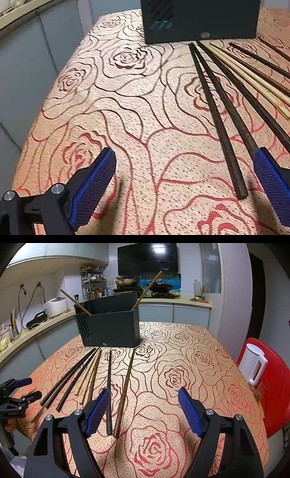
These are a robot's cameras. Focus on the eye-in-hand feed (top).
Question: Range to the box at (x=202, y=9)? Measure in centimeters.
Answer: approx. 25.9 centimeters

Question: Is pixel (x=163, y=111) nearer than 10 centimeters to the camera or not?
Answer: no

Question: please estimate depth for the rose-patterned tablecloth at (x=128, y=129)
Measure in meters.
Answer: approx. 0.176 meters

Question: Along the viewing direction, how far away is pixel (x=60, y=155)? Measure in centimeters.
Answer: approx. 16.5 centimeters

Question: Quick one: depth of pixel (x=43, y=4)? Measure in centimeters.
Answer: approx. 65.0 centimeters

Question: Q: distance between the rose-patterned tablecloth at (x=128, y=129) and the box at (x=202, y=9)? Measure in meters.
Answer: approx. 0.226 meters

